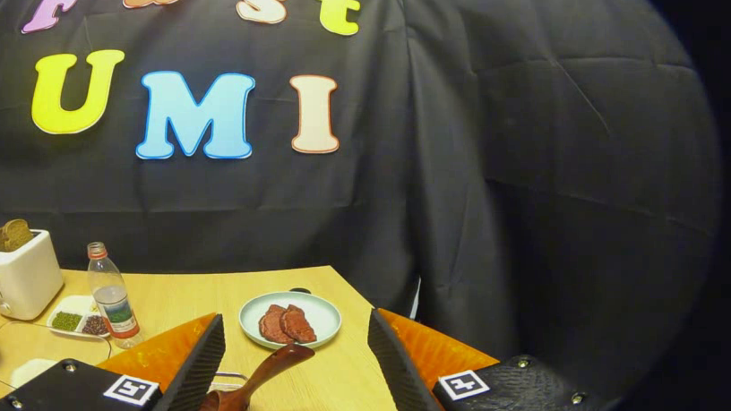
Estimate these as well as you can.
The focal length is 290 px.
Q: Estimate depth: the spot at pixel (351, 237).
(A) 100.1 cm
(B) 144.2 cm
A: A
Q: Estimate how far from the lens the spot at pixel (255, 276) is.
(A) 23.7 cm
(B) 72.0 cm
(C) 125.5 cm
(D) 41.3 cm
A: B
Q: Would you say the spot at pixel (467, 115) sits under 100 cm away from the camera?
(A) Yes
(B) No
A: A
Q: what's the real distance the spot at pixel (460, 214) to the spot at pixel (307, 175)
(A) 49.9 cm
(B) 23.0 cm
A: A
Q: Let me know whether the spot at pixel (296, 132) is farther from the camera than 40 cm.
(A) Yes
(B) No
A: A
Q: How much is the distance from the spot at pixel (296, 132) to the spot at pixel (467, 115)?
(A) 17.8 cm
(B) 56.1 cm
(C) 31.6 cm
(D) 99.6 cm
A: B
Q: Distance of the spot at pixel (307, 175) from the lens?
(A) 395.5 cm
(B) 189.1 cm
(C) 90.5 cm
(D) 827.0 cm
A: C
